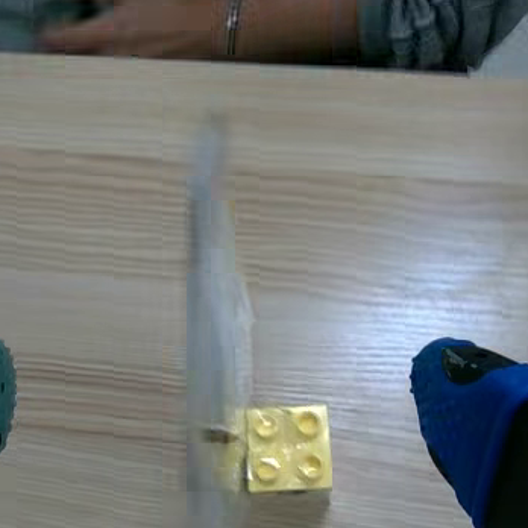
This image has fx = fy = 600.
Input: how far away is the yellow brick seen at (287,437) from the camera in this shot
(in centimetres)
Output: Looks like 24.7 centimetres.
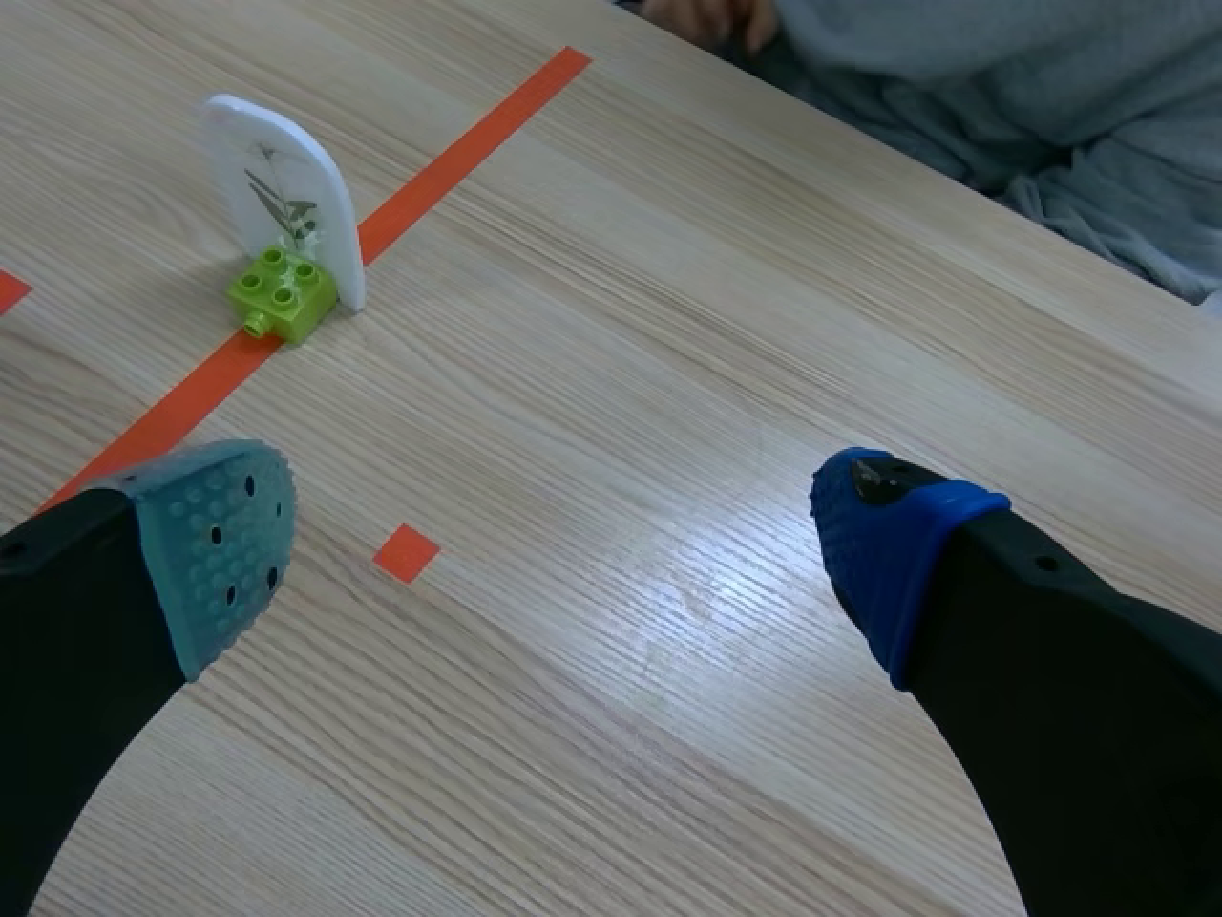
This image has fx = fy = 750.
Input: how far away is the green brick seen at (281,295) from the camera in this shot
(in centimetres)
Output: Looks like 32.8 centimetres.
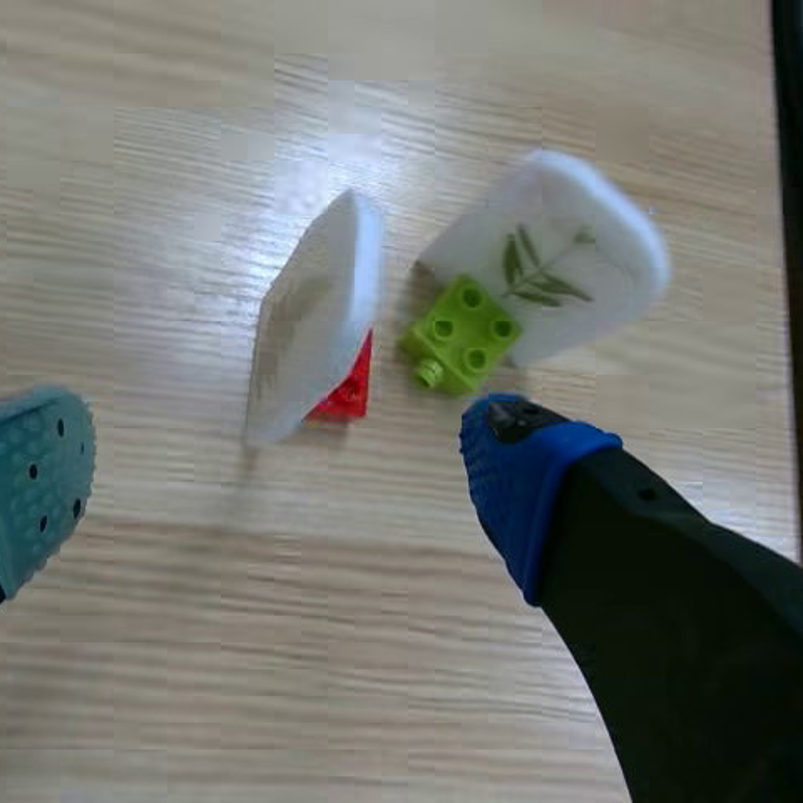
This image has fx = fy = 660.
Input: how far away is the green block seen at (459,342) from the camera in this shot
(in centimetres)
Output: Looks like 24.4 centimetres.
